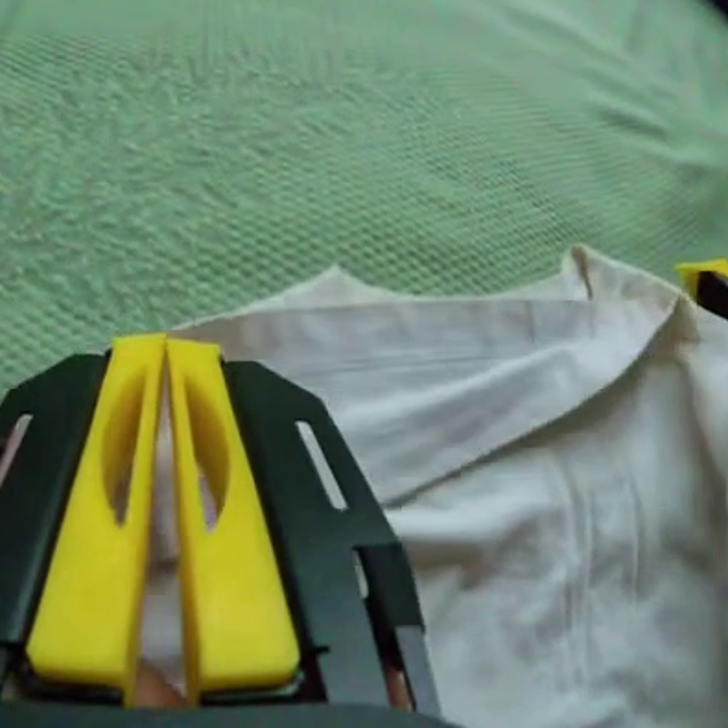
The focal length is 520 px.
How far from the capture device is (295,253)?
282mm

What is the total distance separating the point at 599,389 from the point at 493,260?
0.367 feet

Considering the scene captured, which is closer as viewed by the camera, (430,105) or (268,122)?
(268,122)

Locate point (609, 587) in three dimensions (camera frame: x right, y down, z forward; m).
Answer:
(0.168, 0.137, 0.313)

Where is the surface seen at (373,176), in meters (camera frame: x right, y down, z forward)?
(0.011, -0.120, 0.328)

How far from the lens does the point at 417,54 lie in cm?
41.4

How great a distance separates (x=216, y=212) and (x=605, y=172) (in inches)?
14.46

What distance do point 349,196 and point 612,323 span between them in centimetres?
21.3

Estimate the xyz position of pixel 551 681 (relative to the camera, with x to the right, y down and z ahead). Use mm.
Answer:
(127, 181, 278)

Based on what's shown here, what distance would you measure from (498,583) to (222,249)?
0.236 meters

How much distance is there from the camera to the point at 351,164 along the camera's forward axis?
0.325 m

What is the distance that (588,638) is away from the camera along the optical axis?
0.973 ft

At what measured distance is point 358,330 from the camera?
0.895 feet

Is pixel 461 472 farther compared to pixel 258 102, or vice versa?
pixel 258 102

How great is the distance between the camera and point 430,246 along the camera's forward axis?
323 mm

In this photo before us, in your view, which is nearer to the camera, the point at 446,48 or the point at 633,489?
the point at 633,489

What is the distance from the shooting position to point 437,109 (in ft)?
1.271

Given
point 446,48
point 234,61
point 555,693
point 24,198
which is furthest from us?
point 446,48

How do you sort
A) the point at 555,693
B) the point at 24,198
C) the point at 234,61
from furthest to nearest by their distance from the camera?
the point at 234,61, the point at 555,693, the point at 24,198

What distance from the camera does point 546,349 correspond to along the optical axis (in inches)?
13.14

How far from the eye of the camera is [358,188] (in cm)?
31.8

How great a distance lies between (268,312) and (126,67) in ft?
0.708

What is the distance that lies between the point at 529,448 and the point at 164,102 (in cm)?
31.0
